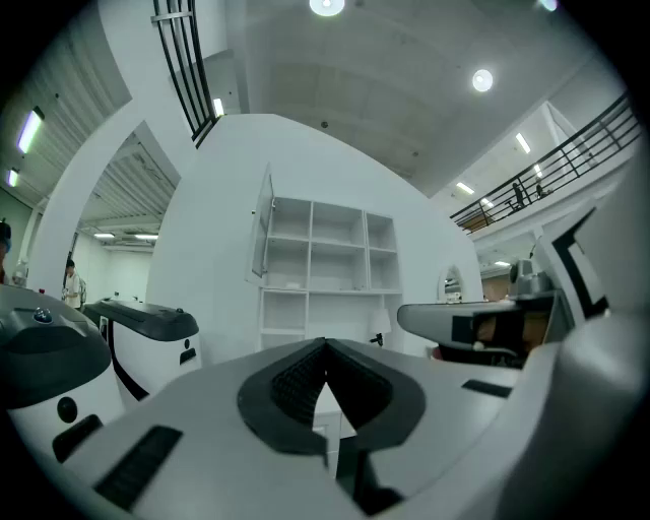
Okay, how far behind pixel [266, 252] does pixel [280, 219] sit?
About 0.27m
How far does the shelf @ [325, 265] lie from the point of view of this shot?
About 1.24m
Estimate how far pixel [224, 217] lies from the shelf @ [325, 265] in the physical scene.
About 0.97m
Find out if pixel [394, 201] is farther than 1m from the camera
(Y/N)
Y
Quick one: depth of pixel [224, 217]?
About 1.18m
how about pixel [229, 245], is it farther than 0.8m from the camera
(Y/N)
Y
